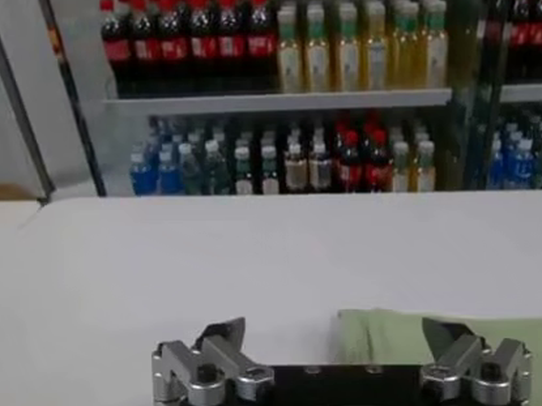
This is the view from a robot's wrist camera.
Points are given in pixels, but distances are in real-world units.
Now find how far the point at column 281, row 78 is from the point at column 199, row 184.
36.9 cm
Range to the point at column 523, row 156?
That's 110.9 cm.
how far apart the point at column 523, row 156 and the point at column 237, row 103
Roughly 77.4 cm in a straight line.
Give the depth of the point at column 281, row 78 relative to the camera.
112.1 cm.
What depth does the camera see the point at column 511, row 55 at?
Somewhere near 103.5 cm.
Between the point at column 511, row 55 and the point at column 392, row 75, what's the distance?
Approximately 29.6 cm.
